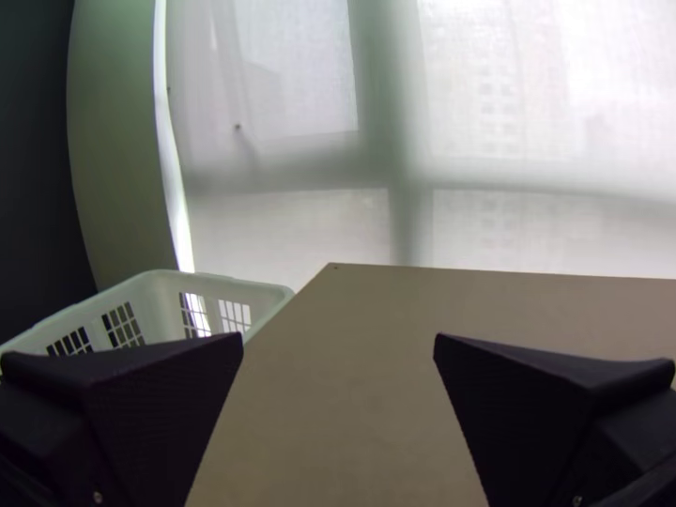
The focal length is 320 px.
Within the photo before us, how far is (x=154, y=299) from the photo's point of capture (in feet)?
2.049

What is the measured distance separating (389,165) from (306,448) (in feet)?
1.596

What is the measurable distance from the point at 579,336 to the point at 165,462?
1.336 feet

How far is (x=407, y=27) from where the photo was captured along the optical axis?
47.2 centimetres

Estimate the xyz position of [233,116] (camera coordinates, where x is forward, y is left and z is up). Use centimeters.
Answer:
(62.1, 22.2, 29.1)

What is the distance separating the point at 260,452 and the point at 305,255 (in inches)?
19.27

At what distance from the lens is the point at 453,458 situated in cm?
19.0

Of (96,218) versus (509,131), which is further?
(96,218)

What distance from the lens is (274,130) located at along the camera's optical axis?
60.7 cm

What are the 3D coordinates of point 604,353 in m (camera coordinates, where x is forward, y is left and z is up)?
(0.256, -0.295, -0.109)

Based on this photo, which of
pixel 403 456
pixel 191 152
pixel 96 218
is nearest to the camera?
pixel 403 456

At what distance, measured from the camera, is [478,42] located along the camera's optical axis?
0.446m

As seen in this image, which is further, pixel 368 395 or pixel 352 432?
pixel 368 395

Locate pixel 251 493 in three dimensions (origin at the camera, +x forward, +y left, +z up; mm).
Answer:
(173, 60, -165)

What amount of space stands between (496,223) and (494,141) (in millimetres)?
151

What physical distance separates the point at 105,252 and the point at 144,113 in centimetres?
50.7

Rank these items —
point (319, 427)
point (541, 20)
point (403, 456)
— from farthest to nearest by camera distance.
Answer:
point (541, 20) > point (319, 427) > point (403, 456)

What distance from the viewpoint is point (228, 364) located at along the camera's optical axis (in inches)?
3.62

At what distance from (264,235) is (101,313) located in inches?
15.41

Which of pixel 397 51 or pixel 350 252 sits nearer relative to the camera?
pixel 397 51

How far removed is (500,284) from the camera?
0.451m

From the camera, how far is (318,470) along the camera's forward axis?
0.194m

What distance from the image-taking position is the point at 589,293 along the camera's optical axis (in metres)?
0.385
